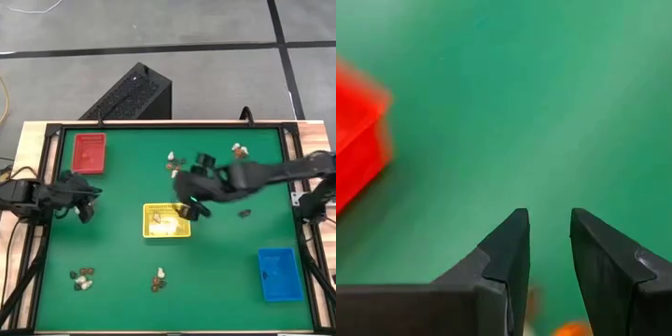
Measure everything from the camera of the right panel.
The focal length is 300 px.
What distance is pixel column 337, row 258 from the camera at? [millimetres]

It's roughly 175 mm from the lens.

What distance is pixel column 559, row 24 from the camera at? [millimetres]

It's roughly 256 mm from the lens.

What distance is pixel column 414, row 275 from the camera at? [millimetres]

It's roughly 170 mm from the lens.

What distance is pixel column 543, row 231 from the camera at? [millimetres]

It's roughly 178 mm from the lens.

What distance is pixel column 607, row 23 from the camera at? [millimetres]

It's roughly 258 mm from the lens.

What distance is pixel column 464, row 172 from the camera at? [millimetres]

It's roughly 198 mm from the lens.

